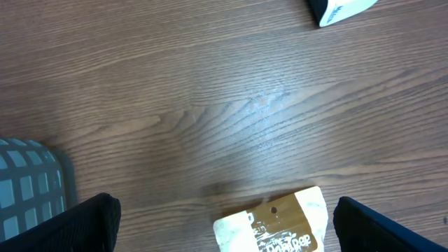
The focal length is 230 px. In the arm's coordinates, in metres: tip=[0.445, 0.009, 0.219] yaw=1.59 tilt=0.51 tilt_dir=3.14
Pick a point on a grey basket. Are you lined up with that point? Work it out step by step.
Grey basket: at (38, 192)
Going straight down, the gripper lands at: (222, 159)
Offset right in the image ≈ -0.190 m
Offset up in the image ≈ -0.027 m
Image right, in the arm's axes = (cos(yaw), sin(yaw)) = (cos(1.59), sin(1.59)) = (-0.019, 1.000)
Image up, in the arm's axes = (-sin(yaw), cos(yaw)) = (-1.000, -0.019)
Move = offset right × image right + offset up × image up = -0.190 × (-0.019, 1.000) + (-0.027) × (-1.000, -0.019) = (0.031, -0.189) m
Goal = tip + move = (0.445, 0.009) + (0.031, -0.189) = (0.476, -0.180) m
Length of the move = √(0.031² + (-0.189)²) = 0.192 m
Lined up (within 0.02 m)? 0.192 ≥ 0.02, so no
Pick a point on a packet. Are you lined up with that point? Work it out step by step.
Packet: at (281, 227)
Going straight down, the gripper lands at: (222, 159)
Offset right in the image ≈ 0.071 m
Offset up in the image ≈ -0.076 m
Image right, in the arm's axes = (cos(yaw), sin(yaw)) = (cos(1.59), sin(1.59)) = (-0.019, 1.000)
Image up, in the arm's axes = (-sin(yaw), cos(yaw)) = (-1.000, -0.019)
Move = offset right × image right + offset up × image up = 0.071 × (-0.019, 1.000) + (-0.076) × (-1.000, -0.019) = (0.075, 0.072) m
Goal = tip + move = (0.445, 0.009) + (0.075, 0.072) = (0.520, 0.081) m
Length of the move = √(0.075² + 0.072²) = 0.104 m
Lined up (within 0.02 m)? 0.104 ≥ 0.02, so no
